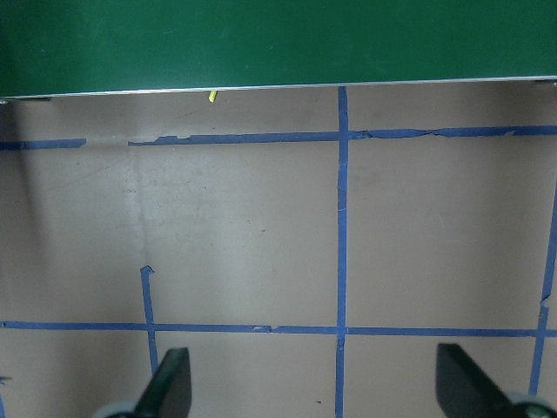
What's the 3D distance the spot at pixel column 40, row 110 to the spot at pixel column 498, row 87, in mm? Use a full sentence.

The spot at pixel column 40, row 110 and the spot at pixel column 498, row 87 are 519 mm apart.

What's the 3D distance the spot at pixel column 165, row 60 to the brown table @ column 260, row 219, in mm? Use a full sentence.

The spot at pixel column 165, row 60 and the brown table @ column 260, row 219 are 202 mm apart.

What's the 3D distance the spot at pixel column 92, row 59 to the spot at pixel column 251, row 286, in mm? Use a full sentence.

The spot at pixel column 92, row 59 and the spot at pixel column 251, row 286 are 303 mm apart.

